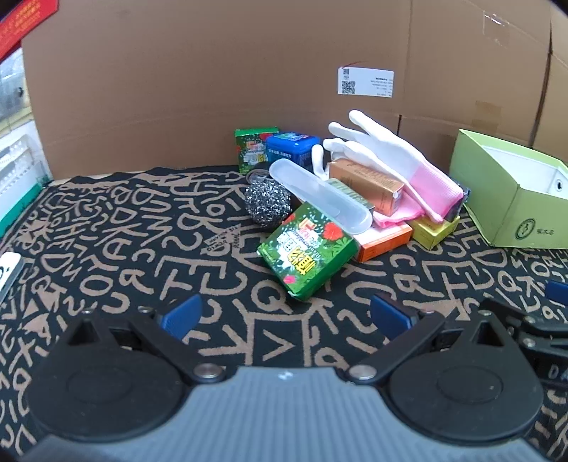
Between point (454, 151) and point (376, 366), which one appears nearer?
point (376, 366)

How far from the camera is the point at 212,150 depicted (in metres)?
0.383

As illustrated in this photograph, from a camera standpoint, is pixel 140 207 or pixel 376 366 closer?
pixel 376 366

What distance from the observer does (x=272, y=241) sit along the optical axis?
22.4cm

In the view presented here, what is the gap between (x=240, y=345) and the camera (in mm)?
177

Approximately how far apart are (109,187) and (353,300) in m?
0.379

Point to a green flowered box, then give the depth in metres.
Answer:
(307, 256), 0.205 metres

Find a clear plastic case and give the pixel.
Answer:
[319, 194]

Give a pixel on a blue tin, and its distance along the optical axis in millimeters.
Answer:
(290, 148), 316 millimeters

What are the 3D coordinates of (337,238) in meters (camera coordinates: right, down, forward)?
(0.040, 0.004, 0.201)

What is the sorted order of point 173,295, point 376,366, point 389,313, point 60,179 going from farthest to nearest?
1. point 60,179
2. point 173,295
3. point 389,313
4. point 376,366

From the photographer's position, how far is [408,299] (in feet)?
0.678

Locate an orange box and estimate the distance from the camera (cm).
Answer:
(384,242), 23.8 cm

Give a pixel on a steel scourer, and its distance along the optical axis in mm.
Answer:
(266, 201), 252 mm

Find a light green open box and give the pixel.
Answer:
(511, 192)

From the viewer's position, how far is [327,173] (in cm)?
31.7

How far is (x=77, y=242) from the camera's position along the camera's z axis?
255 millimetres

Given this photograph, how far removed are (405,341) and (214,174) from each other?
35.2 centimetres

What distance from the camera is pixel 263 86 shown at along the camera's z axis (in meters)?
0.322

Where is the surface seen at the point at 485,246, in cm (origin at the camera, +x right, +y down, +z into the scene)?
(24.6, 1.6, 25.7)

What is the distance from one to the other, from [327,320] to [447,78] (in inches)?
15.09

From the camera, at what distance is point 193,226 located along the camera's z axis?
280 millimetres

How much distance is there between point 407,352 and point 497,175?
0.292m
